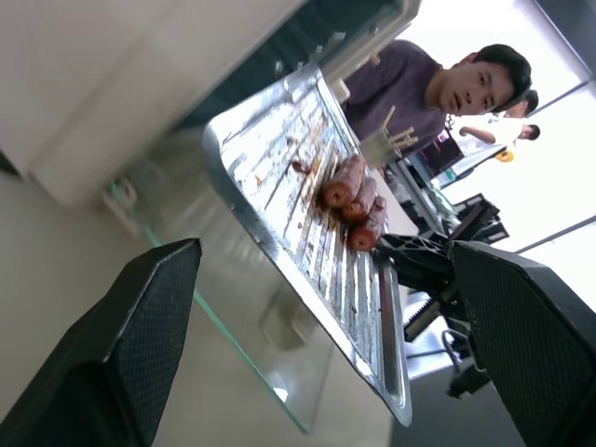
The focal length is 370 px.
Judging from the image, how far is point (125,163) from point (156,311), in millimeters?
113

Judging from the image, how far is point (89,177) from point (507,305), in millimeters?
168

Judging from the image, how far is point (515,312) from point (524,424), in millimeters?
21

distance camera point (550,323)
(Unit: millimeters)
64

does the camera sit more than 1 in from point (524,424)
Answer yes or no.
yes

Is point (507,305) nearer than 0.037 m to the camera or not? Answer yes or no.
no

